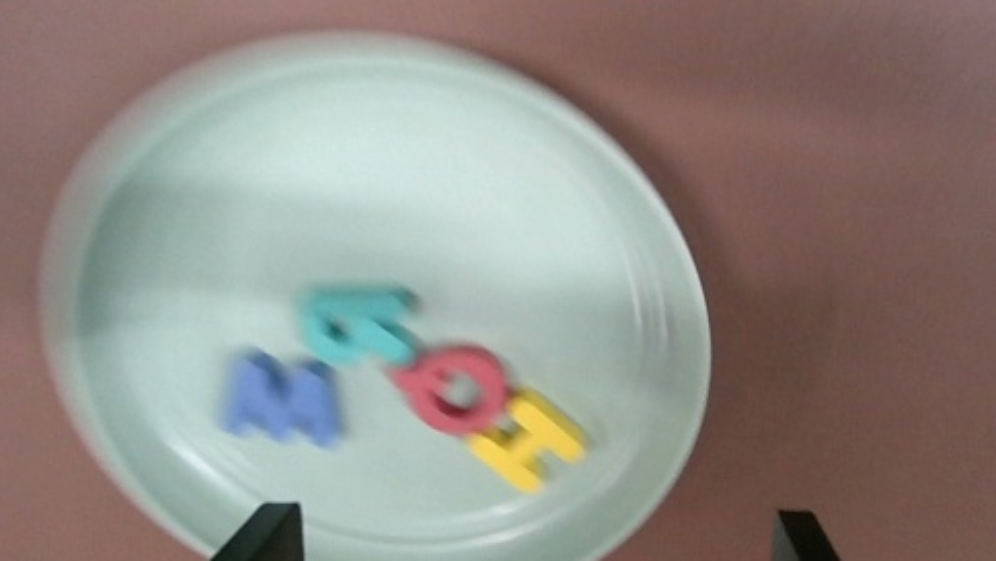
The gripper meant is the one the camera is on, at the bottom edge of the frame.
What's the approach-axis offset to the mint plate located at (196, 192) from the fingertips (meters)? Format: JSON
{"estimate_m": 0.084}
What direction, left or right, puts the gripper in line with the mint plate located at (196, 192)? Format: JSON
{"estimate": "left"}
